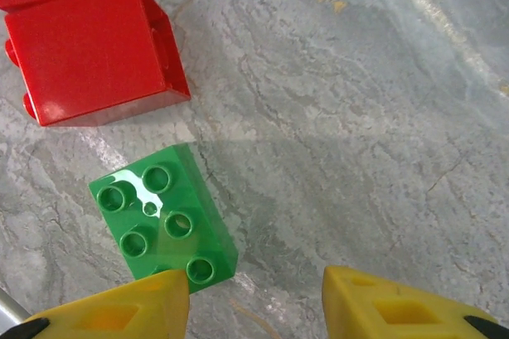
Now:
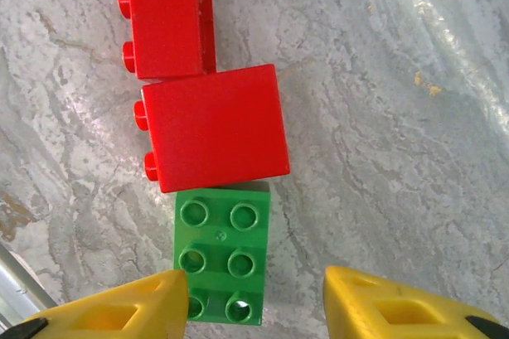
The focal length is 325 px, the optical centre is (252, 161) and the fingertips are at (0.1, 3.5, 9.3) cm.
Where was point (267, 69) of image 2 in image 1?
out of view
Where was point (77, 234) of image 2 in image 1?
out of view
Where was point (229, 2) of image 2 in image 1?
out of view
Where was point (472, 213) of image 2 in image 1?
[398, 132]
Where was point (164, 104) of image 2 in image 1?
[29, 33]
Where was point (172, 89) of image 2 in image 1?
[34, 15]
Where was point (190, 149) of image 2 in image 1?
[62, 78]
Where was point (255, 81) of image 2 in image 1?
out of view
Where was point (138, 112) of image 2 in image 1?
[8, 48]
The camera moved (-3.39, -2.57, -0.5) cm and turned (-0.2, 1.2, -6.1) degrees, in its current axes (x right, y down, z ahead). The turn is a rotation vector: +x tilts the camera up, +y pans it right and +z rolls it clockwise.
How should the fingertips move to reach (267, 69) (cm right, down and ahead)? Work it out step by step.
Same point in image 1: out of view, so can't triangulate
Depth by eye ≈ 9.0 cm
Right of the camera = (x − centre x) × depth ÷ focal length = (267 − 252) × 9.0 ÷ 325 = 0.4 cm
Down from the camera = (y − centre y) × depth ÷ focal length = (69 − 161) × 9.0 ÷ 325 = -2.5 cm
Offset = (right, down, depth) − fingertips = (0.4, -2.5, 9.0) − (0.1, 3.5, 9.3) = (0.3, -6.0, -0.3) cm
Would closing now pinch that exact spot? no
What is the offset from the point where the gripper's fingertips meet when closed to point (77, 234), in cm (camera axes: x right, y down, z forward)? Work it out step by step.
Same point in image 1: out of view, so can't triangulate
Depth by eye ≈ 12.8 cm
Right of the camera = (x − centre x) × depth ÷ focal length = (77 − 252) × 12.8 ÷ 325 = -6.9 cm
Down from the camera = (y − centre y) × depth ÷ focal length = (234 − 161) × 12.8 ÷ 325 = 2.9 cm
Offset = (right, down, depth) − fingertips = (-6.9, 2.9, 12.8) − (0.1, 3.5, 9.3) = (-7.0, -0.6, 3.5) cm
Would closing now pinch that exact spot? no
